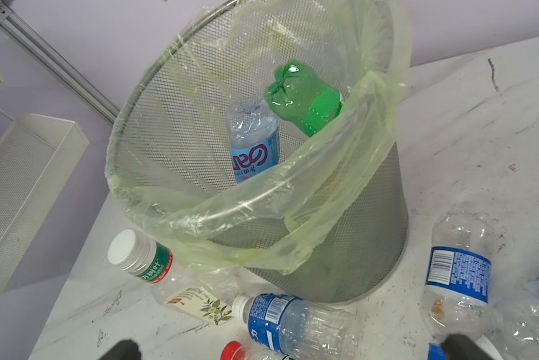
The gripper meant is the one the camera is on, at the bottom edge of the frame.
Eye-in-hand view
Question: How far away is the pale-label bottle seen at column 254, row 143 from the hand's fingertips in inches? No need to be exact. Spell it out.
Answer: twelve inches

Question: Need depth of the green bottle seen at column 304, row 98 from the camera. In inches, please. No need to be exact. Spell it out.
Answer: fourteen inches

Question: In a straight line, how far is the bin seen at column 380, row 240 from the fingertips in inches? No need to be exact. Spell it out.
Answer: ten inches

Question: Estimate how far the green bottle seen at column 304, row 98 sits to the left or right of the gripper tips. In inches, please. No need to be exact. Spell it out.
Answer: right by one inch

